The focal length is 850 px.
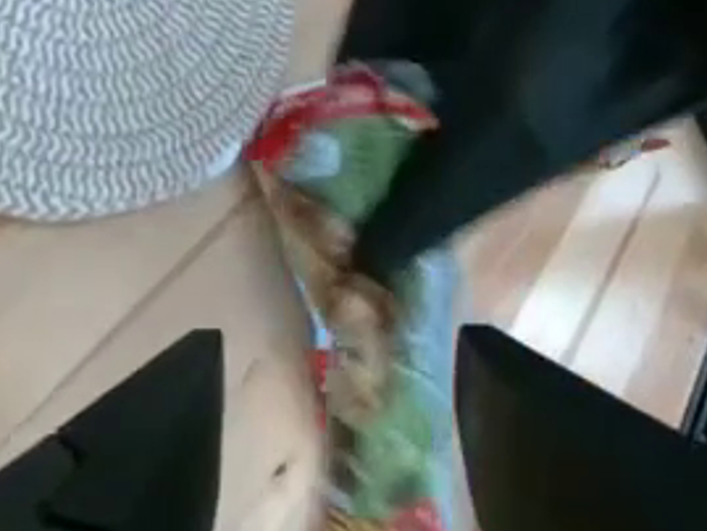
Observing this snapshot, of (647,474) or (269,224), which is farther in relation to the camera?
(269,224)

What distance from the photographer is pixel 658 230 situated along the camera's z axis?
514mm

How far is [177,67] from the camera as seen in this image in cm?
27.0

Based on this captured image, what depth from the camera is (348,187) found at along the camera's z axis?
0.490ft

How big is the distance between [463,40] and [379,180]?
33 mm

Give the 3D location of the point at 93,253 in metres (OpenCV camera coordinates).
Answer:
(-0.078, -0.004, 0.249)

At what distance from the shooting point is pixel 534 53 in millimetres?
135

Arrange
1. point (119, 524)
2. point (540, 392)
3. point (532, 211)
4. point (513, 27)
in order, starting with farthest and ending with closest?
point (532, 211)
point (513, 27)
point (540, 392)
point (119, 524)

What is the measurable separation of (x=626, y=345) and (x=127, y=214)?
1.001 ft

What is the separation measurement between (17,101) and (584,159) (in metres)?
0.159

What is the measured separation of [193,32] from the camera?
0.908 ft

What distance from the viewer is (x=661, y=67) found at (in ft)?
0.475

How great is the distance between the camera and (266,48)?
0.299 m

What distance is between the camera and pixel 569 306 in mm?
434

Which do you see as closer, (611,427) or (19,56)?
(611,427)

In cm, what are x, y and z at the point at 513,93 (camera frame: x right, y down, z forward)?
(2.5, -2.7, 13.5)

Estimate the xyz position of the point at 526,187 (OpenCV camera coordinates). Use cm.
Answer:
(2.8, -1.3, 14.2)

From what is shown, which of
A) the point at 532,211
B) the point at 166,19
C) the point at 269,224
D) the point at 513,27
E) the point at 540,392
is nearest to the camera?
the point at 540,392

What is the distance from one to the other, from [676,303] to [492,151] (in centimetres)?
41.6

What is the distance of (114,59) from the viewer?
25.4 centimetres

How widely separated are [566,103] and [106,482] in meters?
0.099

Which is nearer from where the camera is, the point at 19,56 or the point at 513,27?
the point at 513,27

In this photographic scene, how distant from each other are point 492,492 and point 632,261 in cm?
41.4
